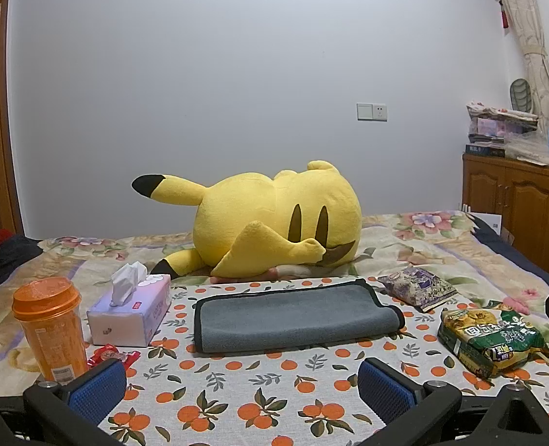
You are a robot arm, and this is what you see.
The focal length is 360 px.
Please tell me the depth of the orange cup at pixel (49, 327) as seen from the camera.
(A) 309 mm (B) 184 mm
A
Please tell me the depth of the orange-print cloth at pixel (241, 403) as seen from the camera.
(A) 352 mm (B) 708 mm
A
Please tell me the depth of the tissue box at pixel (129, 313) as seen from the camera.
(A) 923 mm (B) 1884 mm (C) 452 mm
C
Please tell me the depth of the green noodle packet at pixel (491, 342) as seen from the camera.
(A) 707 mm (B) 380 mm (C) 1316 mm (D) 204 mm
B
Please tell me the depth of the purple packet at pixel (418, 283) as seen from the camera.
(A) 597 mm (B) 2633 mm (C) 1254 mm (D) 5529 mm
A
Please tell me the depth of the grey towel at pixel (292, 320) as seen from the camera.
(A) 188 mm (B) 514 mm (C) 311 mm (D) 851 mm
B
